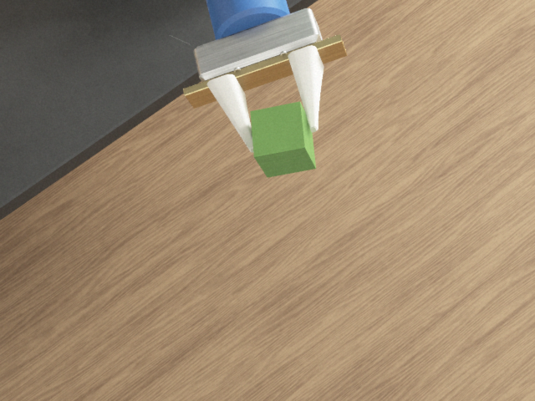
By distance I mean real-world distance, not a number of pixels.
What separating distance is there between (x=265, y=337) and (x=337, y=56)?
109.4 cm

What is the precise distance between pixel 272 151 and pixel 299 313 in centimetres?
111.7

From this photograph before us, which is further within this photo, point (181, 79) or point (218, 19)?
point (181, 79)

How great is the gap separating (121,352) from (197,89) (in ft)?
3.63

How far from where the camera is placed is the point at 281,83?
184.0cm

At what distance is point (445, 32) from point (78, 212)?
78.2 cm

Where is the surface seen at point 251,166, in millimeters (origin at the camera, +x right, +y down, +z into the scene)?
(-30, -63, 1793)

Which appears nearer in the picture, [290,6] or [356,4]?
[290,6]

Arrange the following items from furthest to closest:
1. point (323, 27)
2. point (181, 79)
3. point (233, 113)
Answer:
point (323, 27), point (181, 79), point (233, 113)

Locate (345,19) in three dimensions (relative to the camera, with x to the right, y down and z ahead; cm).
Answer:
(15.3, -35.3, 187.7)

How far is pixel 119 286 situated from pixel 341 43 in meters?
1.15

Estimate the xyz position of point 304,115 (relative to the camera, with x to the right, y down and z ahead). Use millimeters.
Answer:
(25, -57, 642)

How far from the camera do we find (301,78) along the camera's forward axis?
64.8 cm

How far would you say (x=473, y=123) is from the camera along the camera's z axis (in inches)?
71.51

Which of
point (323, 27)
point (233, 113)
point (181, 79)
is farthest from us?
point (323, 27)

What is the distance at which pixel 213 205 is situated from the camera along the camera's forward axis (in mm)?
1772

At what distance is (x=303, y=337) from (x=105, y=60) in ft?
2.88

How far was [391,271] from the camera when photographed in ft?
5.70

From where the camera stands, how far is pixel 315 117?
64.2 centimetres

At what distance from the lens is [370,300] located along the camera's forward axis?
5.650 ft

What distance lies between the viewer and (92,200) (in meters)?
1.77

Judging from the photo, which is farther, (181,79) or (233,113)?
(181,79)

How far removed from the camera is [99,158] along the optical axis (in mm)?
1798
